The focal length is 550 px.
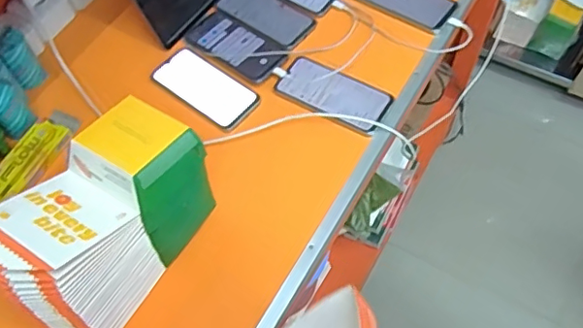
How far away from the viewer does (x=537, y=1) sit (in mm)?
1677

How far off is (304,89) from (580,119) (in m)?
1.314

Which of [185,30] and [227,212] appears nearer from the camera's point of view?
[227,212]

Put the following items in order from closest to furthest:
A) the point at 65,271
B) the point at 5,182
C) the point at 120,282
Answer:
the point at 65,271 < the point at 120,282 < the point at 5,182

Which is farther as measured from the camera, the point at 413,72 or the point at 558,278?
the point at 558,278

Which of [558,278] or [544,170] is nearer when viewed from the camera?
[558,278]

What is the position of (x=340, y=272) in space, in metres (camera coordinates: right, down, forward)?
(0.116, 0.258, 1.315)

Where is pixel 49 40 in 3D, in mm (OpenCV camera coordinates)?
(-390, -200, 891)

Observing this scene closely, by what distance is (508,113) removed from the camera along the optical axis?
1867 mm

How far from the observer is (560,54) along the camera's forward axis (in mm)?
1691

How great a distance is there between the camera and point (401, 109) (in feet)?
2.637

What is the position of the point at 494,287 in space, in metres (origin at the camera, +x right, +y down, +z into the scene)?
(0.599, 0.365, 1.628)

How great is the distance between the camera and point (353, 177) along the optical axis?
74.2 centimetres

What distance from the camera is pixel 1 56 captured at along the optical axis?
0.772 meters

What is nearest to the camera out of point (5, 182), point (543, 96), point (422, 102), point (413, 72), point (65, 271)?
point (65, 271)

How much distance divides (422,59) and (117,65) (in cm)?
47.1

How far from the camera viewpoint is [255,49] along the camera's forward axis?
0.868 m

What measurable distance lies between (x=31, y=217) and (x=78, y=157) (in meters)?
0.084

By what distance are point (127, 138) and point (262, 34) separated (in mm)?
361

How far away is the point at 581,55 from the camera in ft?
5.415

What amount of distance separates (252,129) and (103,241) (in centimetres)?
30.4

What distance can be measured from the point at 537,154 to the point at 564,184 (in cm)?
12.8

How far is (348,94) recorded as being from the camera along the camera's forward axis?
815 millimetres
